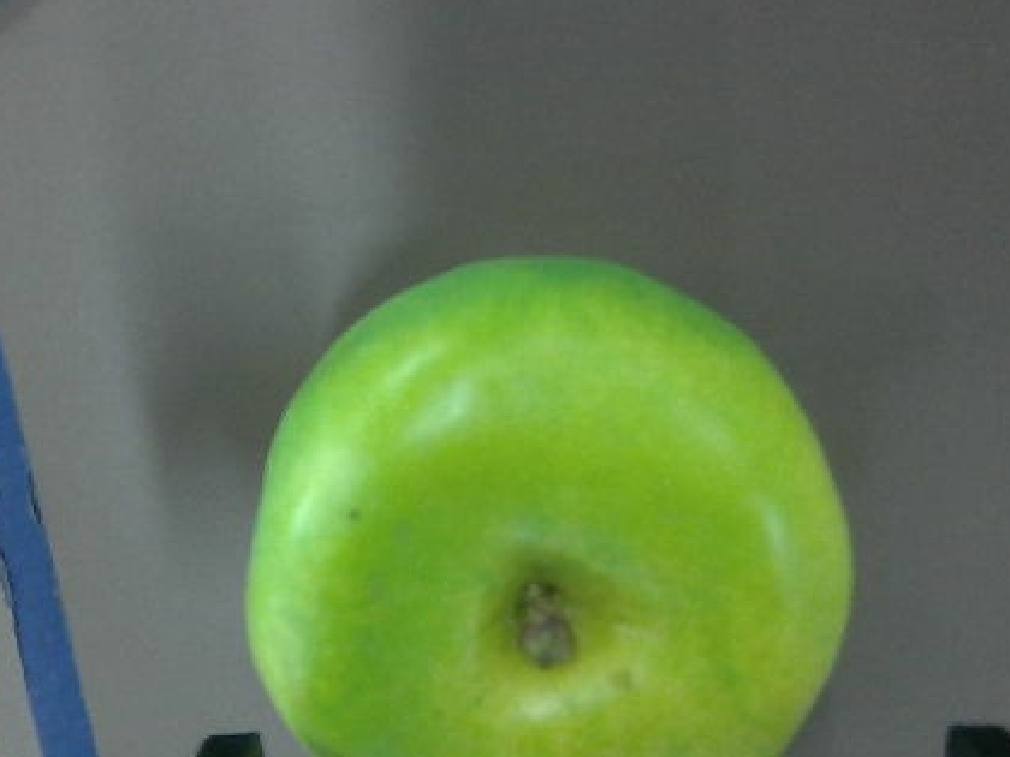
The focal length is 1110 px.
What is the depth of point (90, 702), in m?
0.185
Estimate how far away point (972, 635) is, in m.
0.186
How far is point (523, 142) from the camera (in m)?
0.174
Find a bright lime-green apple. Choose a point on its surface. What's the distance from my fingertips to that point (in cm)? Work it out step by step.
Where the fingertips would meet: pixel (597, 753), depth: about 16.0 cm
Bright lime-green apple: pixel (551, 553), depth: about 14.7 cm
Forward = object depth - fingertip depth = 14.7 - 16.0 = -1.3 cm
Right of the fingertips: about -0.7 cm
Down from the fingertips: about -3.1 cm
Total distance = sqrt(forward^2 + right^2 + down^2) = sqrt((-1.3)^2 + (-0.7)^2 + (-3.1)^2) = 3.4 cm
